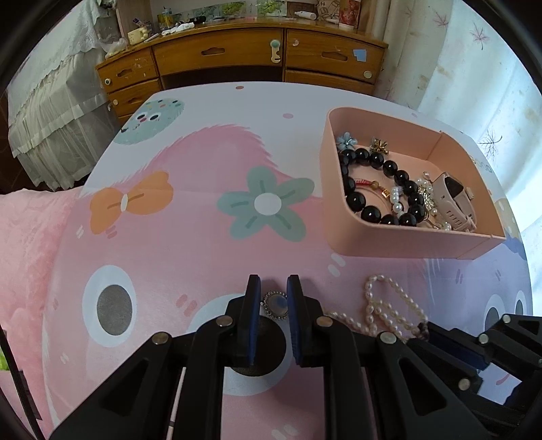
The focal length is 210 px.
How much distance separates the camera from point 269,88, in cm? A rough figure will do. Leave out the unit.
26
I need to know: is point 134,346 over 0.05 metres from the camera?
yes
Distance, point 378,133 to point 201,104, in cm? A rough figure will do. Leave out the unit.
23
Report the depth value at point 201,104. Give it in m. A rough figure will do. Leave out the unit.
0.24
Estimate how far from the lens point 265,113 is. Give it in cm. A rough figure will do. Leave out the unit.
22
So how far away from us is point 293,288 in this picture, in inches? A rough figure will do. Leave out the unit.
4
